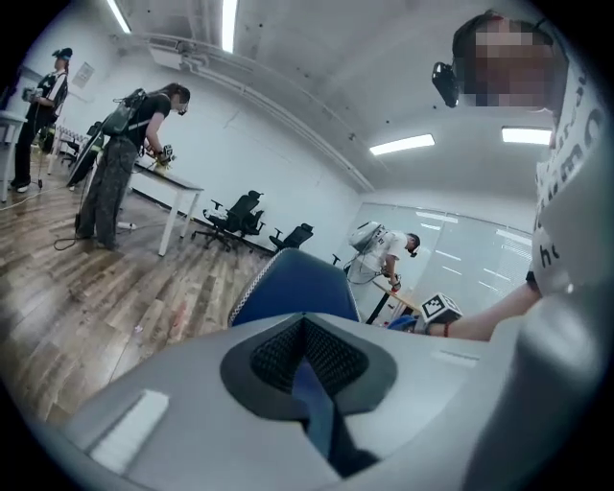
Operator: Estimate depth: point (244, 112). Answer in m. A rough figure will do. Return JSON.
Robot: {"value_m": 2.4}
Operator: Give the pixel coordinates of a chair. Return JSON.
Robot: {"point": [294, 237]}
